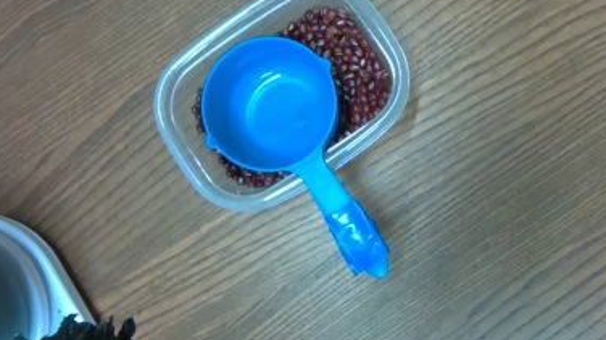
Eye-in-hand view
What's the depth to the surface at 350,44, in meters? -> 0.360
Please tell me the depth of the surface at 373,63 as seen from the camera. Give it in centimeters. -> 35.3
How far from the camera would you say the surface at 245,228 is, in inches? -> 16.7
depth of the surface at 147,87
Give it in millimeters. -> 439
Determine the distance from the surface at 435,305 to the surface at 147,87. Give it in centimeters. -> 28.6
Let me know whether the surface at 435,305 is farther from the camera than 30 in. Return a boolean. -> false
